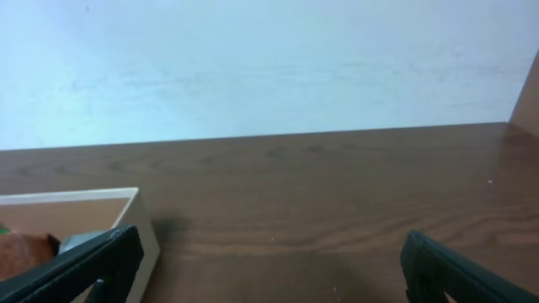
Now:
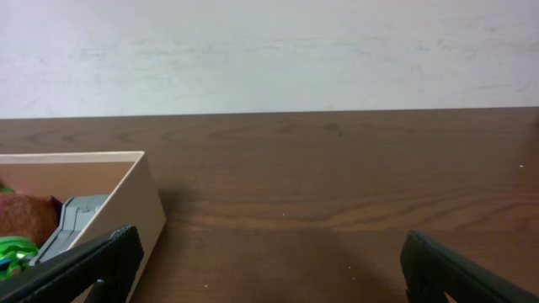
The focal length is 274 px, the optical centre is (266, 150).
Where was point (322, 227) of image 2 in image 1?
[310, 250]
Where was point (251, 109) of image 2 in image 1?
[239, 134]
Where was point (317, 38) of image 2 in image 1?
[299, 66]
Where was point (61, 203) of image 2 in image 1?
[58, 241]
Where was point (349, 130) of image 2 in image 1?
[332, 152]
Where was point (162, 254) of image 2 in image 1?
[158, 285]
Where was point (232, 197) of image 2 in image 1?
[224, 224]
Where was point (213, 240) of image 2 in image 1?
[206, 268]
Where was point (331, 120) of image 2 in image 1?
[316, 142]
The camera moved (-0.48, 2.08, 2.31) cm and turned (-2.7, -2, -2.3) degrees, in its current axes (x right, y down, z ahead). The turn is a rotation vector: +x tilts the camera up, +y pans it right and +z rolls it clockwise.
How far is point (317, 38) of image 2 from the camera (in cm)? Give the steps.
Same point in image 1: (299, 66)
Lens distortion: small
Corrected for the turn = (299, 66) rotated by (2.7, 2, 2.3) degrees = (313, 53)
Shift in y = 53 - 38 = 15 px
Pixels from centre = 53 - 150 = -97 px
Depth = (focal length * move down - pixels from centre * move ahead) / shift = (274 * 2.08 - (-97) * 2.31) / 15 = (569.92 - (-224.07)) / 15 = 793.99 / 15 = 52.9 cm
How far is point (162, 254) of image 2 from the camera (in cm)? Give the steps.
Same point in image 1: (158, 285)
Lens distortion: small
Corrected for the turn = (158, 285) rotated by (2.7, 2, 2.3) degrees = (166, 264)
Shift in y = 264 - 254 = 10 px
Pixels from centre = 264 - 150 = 114 px
Depth = (focal length * move down - pixels from centre * move ahead) / shift = (274 * 2.08 - 114 * 2.31) / 10 = (569.92 - 263.34) / 10 = 306.58 / 10 = 30.7 cm
